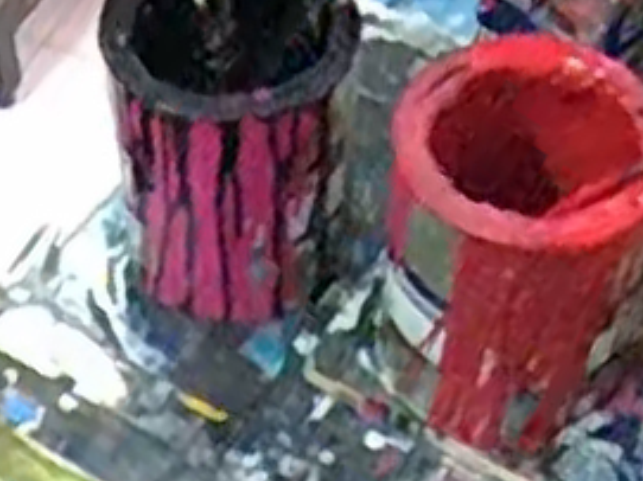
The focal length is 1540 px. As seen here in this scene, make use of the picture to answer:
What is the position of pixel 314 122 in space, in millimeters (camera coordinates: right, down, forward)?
(-3, -53, 683)

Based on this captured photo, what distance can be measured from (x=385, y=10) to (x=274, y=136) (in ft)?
0.708

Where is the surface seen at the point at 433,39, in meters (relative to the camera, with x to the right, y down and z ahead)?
(0.062, -0.113, 0.854)

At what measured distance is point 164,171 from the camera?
67.1cm

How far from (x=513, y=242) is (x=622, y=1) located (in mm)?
166

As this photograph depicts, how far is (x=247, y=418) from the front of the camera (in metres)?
0.701

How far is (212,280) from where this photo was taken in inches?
28.08

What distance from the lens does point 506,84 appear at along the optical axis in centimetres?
62.9

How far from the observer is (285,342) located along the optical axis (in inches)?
28.69

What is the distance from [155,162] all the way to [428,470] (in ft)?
0.595

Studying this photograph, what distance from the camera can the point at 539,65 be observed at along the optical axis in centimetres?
62.5

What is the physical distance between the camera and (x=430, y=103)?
2.081 ft

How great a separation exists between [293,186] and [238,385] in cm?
9.6

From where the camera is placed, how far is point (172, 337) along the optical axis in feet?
2.389

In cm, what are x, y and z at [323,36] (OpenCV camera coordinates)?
(0.1, -9.1, 68.7)

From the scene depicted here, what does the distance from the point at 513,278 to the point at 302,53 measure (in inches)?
6.40

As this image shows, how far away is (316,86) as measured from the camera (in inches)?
27.02
